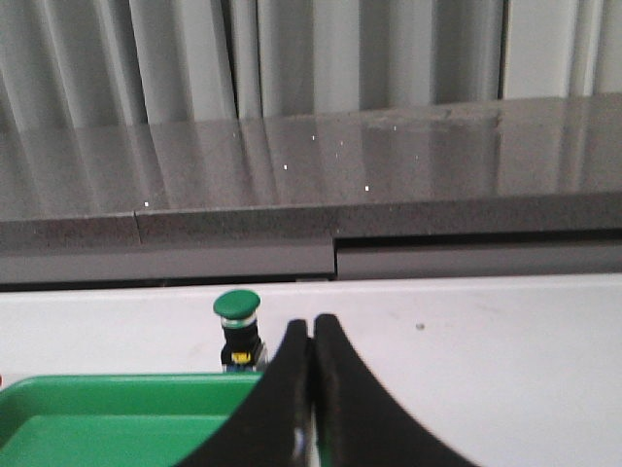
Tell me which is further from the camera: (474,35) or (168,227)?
(474,35)

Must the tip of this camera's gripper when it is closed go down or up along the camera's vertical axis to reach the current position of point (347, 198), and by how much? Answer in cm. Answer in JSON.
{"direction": "up", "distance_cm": 5.8}

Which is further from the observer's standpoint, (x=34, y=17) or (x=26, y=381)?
(x=34, y=17)

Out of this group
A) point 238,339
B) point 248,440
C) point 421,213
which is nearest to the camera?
point 248,440

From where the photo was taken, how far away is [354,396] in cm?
7.8

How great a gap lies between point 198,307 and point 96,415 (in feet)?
0.545

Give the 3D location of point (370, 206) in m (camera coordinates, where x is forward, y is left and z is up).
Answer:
(0.517, -0.068, 0.017)

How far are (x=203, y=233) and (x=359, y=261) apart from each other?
0.183 metres

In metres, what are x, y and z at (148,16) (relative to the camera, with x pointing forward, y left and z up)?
(0.982, 0.325, 0.419)

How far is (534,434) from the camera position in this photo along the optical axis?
1.117ft

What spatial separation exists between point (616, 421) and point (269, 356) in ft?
0.910

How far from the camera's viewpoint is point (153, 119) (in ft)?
3.494

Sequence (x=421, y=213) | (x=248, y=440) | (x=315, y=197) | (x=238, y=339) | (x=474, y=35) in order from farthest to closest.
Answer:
1. (x=474, y=35)
2. (x=315, y=197)
3. (x=421, y=213)
4. (x=238, y=339)
5. (x=248, y=440)

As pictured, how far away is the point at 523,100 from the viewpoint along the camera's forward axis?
3.292ft

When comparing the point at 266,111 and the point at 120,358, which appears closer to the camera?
the point at 120,358

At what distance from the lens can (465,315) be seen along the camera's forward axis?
0.480 meters

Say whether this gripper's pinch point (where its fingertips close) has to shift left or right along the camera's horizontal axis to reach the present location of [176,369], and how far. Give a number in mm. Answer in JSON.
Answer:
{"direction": "left", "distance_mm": 124}

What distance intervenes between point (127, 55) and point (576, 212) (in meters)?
0.911

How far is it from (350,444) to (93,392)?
0.387 metres

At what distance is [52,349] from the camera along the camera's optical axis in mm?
487

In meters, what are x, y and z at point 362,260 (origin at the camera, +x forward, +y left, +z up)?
(0.559, -0.064, -0.044)

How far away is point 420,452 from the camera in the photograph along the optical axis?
62 millimetres

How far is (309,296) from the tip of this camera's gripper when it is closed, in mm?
426

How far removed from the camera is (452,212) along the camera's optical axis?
20.08 inches

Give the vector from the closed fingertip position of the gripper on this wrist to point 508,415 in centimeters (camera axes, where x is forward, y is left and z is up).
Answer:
(24.2, -14.6, -11.2)

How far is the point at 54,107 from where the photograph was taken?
110.2cm

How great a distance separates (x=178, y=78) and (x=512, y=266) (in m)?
0.803
